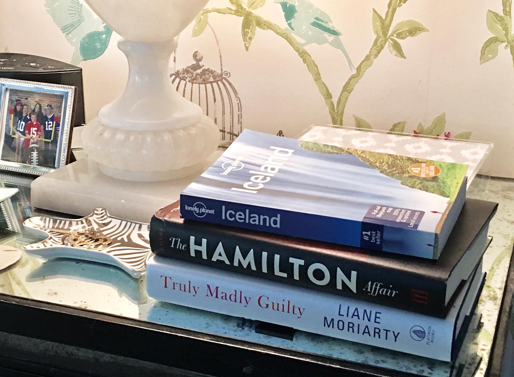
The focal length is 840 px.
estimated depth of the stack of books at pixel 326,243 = 0.603 m
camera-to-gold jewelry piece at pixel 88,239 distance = 0.744 m
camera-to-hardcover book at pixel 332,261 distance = 0.592 m
